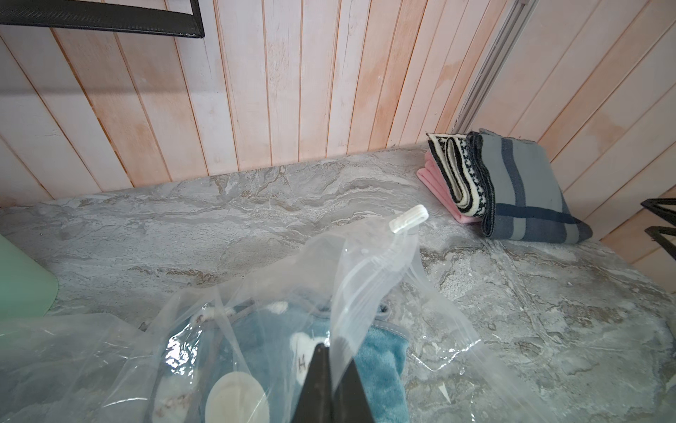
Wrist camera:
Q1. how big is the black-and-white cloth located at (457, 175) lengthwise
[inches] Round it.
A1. 7 in.

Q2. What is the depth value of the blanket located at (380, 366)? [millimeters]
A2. 259 mm.

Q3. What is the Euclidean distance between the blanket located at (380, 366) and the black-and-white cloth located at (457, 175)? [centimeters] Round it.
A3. 36 cm.

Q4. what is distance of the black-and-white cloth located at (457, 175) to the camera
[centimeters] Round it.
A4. 47 cm.

